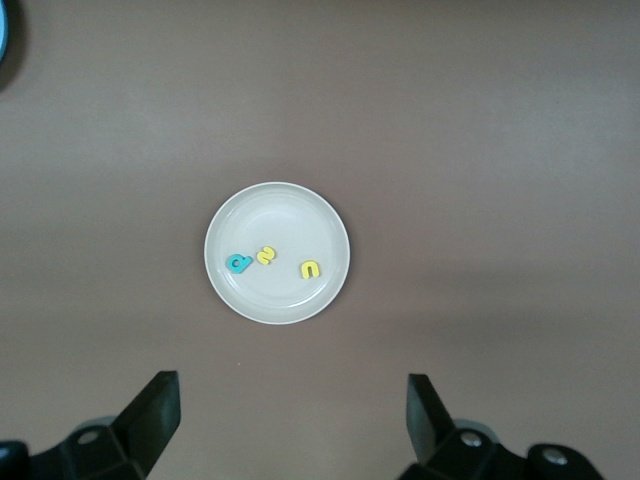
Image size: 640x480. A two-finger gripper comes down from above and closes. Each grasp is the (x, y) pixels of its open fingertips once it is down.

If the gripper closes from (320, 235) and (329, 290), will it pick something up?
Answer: No

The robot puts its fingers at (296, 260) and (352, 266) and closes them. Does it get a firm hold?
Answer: Yes

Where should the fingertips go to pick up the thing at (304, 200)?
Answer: [[293, 262], [343, 294]]

